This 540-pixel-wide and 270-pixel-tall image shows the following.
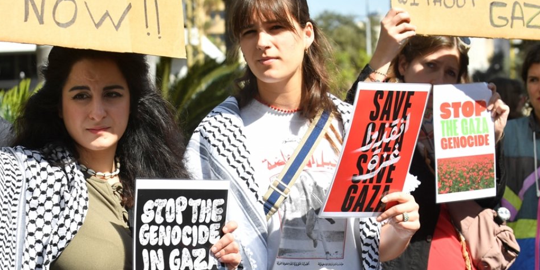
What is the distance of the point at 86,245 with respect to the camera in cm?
258

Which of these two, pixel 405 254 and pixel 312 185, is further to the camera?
pixel 405 254

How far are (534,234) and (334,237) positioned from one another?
1.80 metres

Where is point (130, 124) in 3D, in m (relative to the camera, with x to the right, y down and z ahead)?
(-0.48, -0.04, 2.90)

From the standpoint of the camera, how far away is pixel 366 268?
2867mm

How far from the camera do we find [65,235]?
99.6 inches

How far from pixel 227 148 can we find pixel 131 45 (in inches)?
18.3

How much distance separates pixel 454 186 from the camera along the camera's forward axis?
3472 millimetres

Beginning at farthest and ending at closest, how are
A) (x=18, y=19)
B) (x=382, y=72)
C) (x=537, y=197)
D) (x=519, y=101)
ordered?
1. (x=519, y=101)
2. (x=537, y=197)
3. (x=382, y=72)
4. (x=18, y=19)

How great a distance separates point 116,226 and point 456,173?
1516mm

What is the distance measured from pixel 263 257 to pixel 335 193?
34 cm

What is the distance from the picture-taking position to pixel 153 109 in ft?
9.60

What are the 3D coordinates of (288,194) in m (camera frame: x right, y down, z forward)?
(0.06, 0.20, 2.83)

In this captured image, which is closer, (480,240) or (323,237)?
(323,237)

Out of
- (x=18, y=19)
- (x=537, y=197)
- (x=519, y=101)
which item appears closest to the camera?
(x=18, y=19)

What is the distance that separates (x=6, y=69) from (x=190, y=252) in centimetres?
2889

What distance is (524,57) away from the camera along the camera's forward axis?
4705 mm

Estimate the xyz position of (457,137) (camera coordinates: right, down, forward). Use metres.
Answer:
(0.80, 0.01, 3.52)

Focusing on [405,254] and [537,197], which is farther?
[537,197]

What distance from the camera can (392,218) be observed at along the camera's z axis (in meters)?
2.84

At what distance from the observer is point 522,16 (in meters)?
3.57

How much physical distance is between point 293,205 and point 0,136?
1.25 m

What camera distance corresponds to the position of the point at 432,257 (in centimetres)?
349
